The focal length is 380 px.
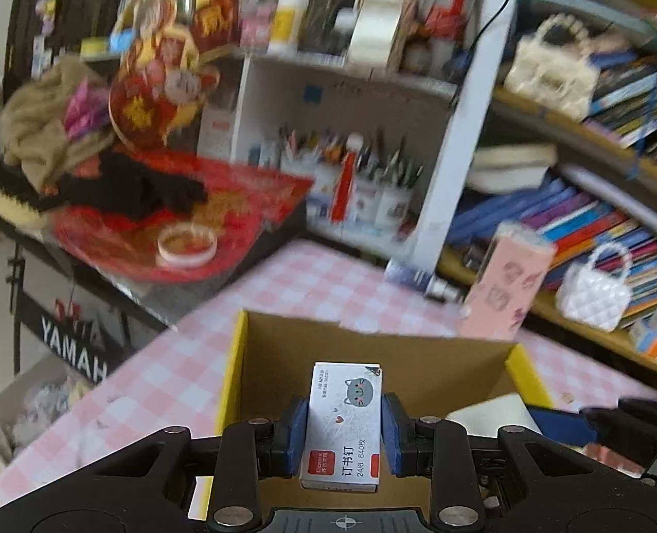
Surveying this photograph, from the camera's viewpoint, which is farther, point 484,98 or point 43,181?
point 43,181

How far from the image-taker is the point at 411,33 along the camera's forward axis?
527 mm

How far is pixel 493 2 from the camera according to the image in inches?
15.49

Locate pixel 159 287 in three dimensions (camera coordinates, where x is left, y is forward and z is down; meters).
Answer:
(0.196, 0.415, 0.020)

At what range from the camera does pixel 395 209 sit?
2.440 feet

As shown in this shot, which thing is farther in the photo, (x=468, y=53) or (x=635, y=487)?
(x=468, y=53)

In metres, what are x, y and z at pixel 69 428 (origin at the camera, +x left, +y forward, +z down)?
(0.235, 0.262, 0.135)

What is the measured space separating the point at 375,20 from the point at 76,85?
76.6 centimetres

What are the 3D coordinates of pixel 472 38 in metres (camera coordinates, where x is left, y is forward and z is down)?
(-0.215, 0.496, -0.365)

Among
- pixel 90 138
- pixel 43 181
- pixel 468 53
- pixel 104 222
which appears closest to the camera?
pixel 468 53

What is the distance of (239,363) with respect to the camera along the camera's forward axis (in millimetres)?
254

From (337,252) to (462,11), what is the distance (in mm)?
474

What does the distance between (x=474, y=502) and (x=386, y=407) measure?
0.07 meters

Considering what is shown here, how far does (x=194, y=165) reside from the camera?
2.207 ft

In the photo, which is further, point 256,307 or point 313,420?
point 256,307

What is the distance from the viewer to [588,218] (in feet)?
1.72

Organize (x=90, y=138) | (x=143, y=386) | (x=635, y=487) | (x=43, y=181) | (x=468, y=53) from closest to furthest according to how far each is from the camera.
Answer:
(x=635, y=487) < (x=143, y=386) < (x=468, y=53) < (x=43, y=181) < (x=90, y=138)

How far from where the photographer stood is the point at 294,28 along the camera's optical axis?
0.59 m

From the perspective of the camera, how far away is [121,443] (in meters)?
0.27

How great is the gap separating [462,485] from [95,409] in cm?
34.3

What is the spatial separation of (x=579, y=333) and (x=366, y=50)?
535 millimetres

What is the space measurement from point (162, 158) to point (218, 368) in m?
0.49

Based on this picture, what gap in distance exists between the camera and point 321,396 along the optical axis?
14.2 centimetres
